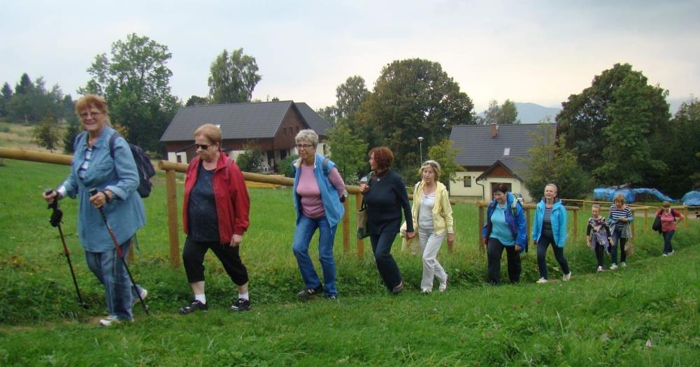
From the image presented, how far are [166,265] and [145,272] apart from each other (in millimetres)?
356

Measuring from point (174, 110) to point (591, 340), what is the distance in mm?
70248

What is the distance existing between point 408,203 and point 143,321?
3169 mm

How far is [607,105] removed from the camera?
54.2m

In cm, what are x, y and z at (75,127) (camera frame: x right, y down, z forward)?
(-2363, -482, 4953)

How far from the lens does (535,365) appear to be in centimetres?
390

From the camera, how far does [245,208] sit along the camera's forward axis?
16.8 ft

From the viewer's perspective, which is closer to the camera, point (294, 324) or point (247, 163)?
point (294, 324)

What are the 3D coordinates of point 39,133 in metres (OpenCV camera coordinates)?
(-23.18, -3.76, 42.91)

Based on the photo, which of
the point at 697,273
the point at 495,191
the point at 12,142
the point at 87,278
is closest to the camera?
the point at 87,278

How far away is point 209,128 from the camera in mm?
5016

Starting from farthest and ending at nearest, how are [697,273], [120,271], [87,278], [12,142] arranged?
[12,142] > [697,273] > [87,278] > [120,271]

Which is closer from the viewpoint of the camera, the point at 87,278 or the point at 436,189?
the point at 87,278

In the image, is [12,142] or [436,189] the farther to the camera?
[12,142]

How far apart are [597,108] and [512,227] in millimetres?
53824

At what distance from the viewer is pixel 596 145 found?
56.5 m

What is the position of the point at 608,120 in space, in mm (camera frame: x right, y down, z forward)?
(25060, -6112, 55812)

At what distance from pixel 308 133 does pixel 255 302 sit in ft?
5.89

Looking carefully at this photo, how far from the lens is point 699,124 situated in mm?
50469

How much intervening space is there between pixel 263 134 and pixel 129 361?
53.7 metres

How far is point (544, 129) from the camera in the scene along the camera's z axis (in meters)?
50.3

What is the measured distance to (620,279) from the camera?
744 cm

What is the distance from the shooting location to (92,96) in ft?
14.8
